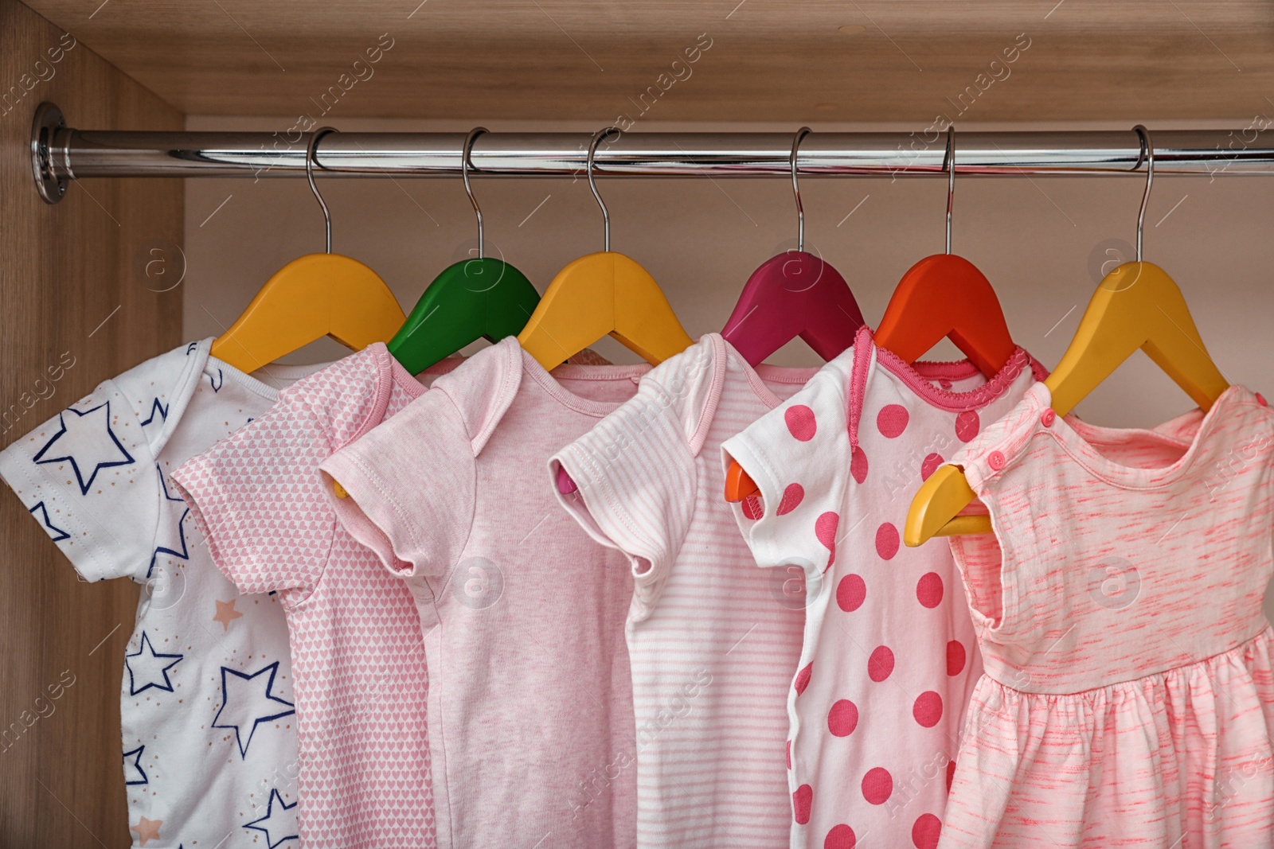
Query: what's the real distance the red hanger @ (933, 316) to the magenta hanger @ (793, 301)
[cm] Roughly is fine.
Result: I'd say 7cm.
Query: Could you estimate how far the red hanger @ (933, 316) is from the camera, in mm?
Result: That's 667mm.
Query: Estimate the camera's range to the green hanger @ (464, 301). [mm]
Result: About 688mm.
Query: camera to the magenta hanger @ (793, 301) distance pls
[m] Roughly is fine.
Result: 0.68m.
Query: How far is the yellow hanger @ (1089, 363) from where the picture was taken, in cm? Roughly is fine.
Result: I'd say 65cm.
